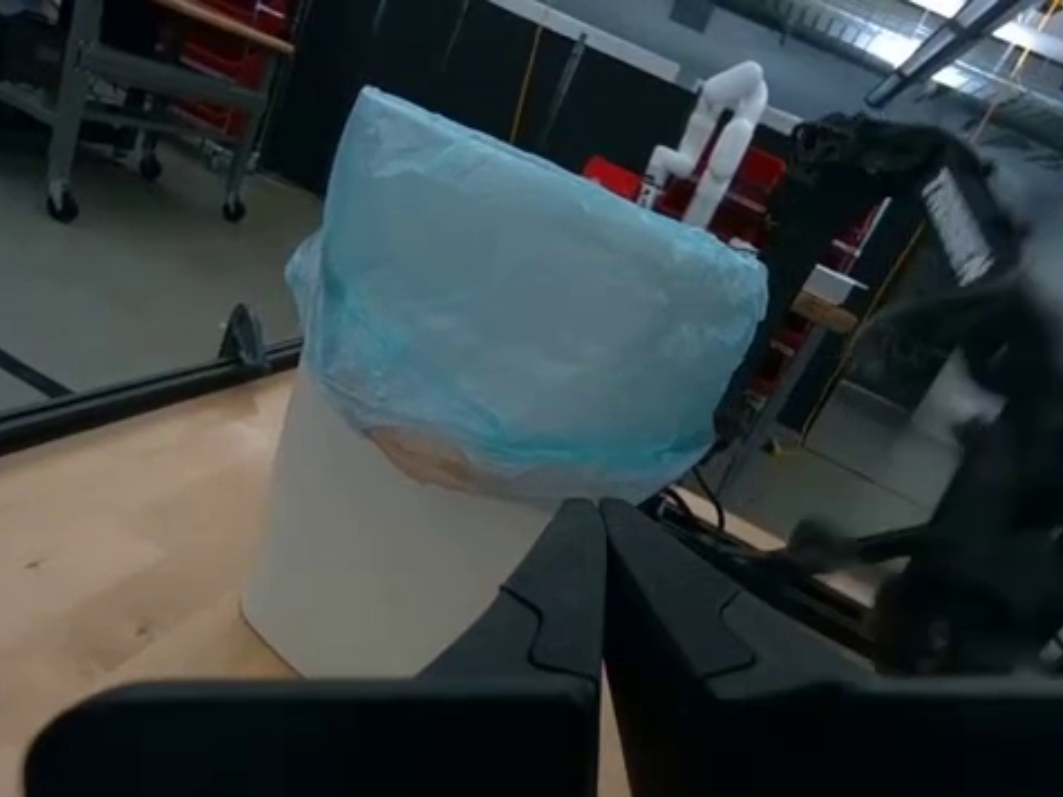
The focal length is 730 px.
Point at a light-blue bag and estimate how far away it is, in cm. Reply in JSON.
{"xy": [531, 316], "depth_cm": 27.8}
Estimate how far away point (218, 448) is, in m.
0.543
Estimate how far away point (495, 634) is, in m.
0.066
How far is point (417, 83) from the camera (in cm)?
444.5
